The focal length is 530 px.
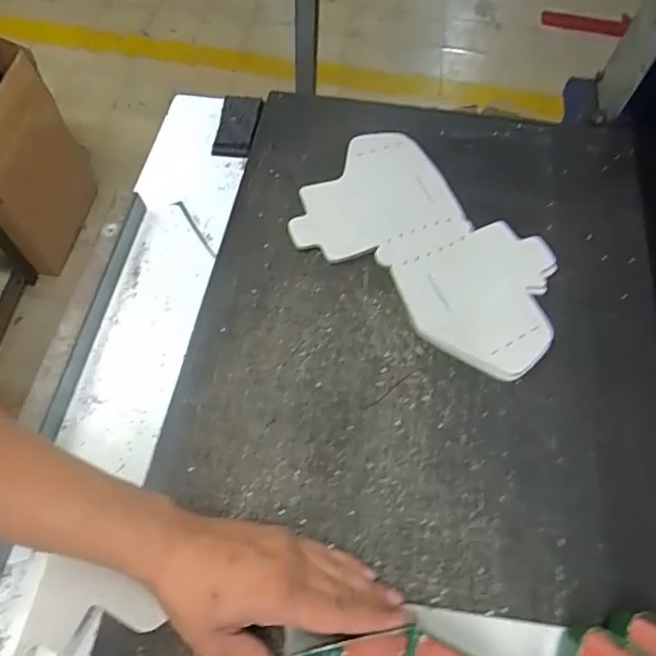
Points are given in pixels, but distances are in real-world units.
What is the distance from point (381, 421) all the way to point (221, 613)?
0.18 metres

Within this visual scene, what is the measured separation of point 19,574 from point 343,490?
25.5 centimetres

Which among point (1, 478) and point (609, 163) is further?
point (609, 163)

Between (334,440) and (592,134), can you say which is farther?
(592,134)

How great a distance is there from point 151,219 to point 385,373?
296 mm

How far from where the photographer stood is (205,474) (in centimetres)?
41.6

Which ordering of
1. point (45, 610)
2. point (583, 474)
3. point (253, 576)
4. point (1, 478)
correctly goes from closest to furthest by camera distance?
point (1, 478), point (253, 576), point (45, 610), point (583, 474)

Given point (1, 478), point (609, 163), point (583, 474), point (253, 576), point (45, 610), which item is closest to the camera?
point (1, 478)

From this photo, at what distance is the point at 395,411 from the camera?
44.0 centimetres

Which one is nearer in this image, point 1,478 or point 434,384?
point 1,478

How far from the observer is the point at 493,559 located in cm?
39.0

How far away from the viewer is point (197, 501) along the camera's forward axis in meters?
0.41

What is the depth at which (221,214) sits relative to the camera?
0.56m

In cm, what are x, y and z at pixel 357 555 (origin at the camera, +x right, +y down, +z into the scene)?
(2.1, 16.5, 38.8)

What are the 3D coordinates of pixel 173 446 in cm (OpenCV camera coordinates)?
(-12.3, 9.5, 42.7)

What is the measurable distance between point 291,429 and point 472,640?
195mm

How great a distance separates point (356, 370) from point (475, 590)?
0.616 ft

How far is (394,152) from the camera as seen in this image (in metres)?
0.56

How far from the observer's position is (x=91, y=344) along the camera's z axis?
0.49 meters

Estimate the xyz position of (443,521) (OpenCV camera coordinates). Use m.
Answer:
(0.087, 0.145, 0.401)

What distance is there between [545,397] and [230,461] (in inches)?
10.32

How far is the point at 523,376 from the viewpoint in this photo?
1.475 feet

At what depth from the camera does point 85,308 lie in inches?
19.69
